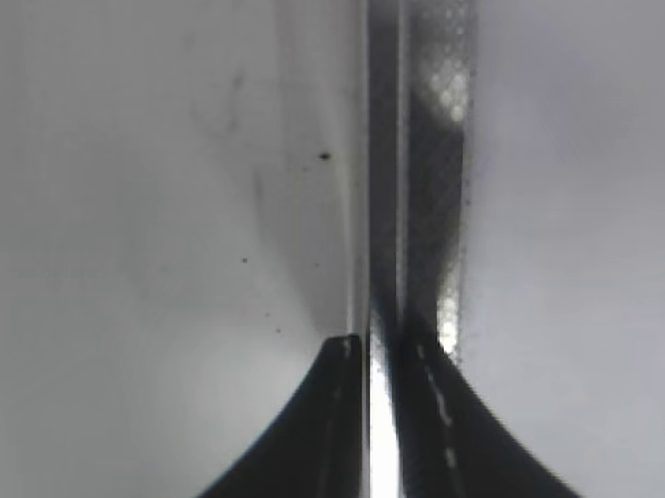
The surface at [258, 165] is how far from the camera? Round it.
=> Approx. 11 cm
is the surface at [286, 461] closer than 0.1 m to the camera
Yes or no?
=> Yes
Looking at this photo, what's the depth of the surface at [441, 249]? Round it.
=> Approx. 12 cm
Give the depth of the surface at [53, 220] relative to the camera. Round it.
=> Approx. 12 cm
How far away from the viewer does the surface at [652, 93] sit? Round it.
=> Approx. 11 cm
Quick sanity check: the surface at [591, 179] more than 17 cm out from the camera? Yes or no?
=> No
